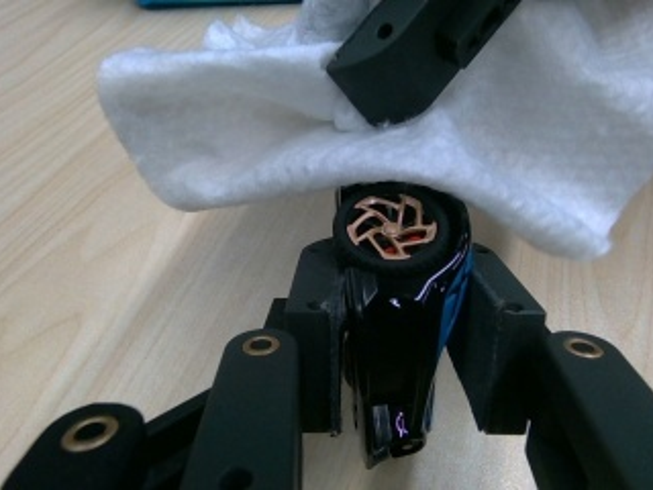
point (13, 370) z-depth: 13.7 centimeters
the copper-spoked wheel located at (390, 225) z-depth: 7.6 centimeters
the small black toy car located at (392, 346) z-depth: 7.7 centimeters
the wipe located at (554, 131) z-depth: 9.5 centimeters
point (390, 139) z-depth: 8.6 centimeters
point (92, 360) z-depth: 13.9 centimeters
